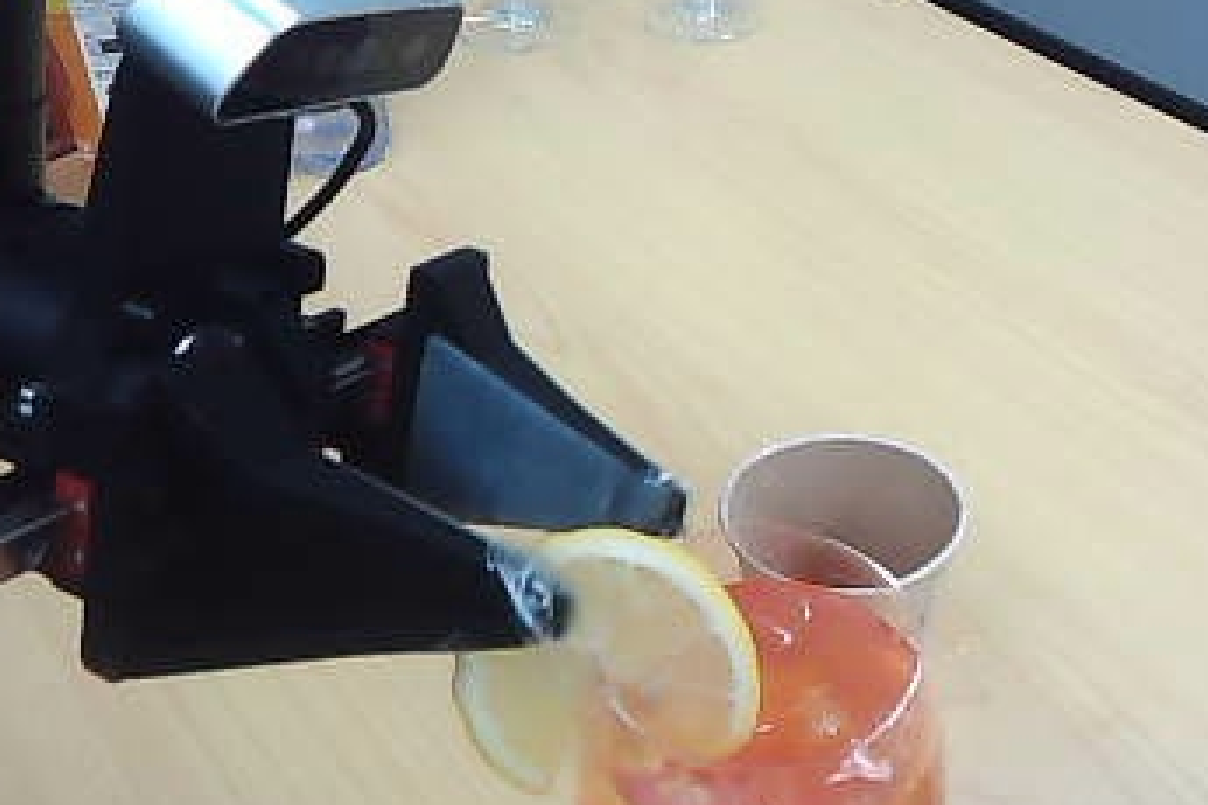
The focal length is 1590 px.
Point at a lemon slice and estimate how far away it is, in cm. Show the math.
Pixel: (653, 631)
Edges: (456, 678), (745, 627)
Apparent size = √((745 − 456)² + (678 − 627)²) = 293 px
True size ≈ 5.8 cm
Depth = focal length × true size / apparent size = 1590 × 5.8 / 293 = 31.5 cm
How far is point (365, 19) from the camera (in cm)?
28.9
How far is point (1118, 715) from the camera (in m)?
0.55
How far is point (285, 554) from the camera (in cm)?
28.9
